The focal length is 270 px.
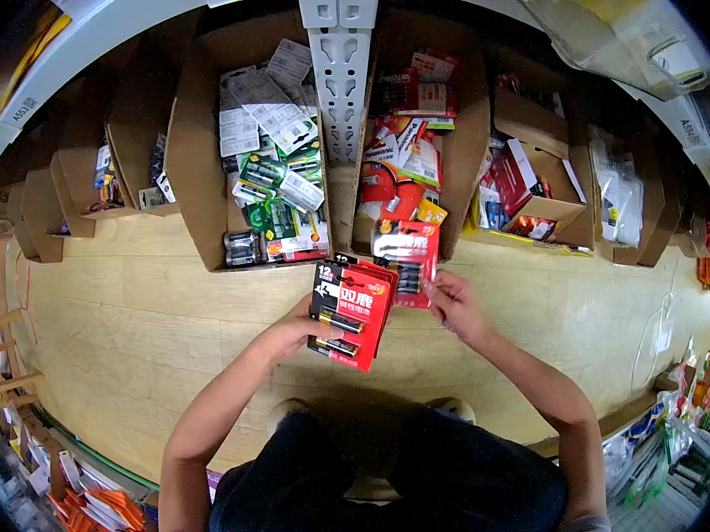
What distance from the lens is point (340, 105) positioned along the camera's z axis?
0.274m

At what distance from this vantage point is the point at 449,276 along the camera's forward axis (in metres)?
0.349

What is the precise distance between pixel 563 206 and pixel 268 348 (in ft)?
1.815

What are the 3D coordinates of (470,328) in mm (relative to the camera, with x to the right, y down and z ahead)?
(148, 78, 320)

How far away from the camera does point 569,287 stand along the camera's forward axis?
0.516 meters

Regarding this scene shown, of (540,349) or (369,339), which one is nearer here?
(369,339)

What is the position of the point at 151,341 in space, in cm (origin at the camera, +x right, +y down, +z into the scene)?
(-48.1, 17.3, 49.3)

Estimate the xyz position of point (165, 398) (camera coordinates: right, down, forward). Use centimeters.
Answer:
(-46.7, 32.0, 49.2)

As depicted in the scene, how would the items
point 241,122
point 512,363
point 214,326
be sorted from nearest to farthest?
point 512,363 < point 241,122 < point 214,326

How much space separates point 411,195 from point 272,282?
29.3 centimetres

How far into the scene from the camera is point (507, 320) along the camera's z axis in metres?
0.512

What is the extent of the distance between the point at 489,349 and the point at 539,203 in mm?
295

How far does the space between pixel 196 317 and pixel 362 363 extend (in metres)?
0.383

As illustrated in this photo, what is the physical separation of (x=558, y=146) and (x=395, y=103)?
13.88 inches

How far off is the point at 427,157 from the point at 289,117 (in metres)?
0.248

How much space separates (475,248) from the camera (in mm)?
501

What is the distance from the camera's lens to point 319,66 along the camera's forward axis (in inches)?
7.94

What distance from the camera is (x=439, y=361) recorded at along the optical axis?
0.502 meters

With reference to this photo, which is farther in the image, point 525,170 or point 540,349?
point 540,349

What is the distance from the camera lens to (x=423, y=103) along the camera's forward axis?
420 millimetres

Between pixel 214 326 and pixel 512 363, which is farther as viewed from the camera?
pixel 214 326

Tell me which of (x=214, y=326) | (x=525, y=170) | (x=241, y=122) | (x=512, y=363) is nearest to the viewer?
(x=512, y=363)

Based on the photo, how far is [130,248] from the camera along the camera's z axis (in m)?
0.491
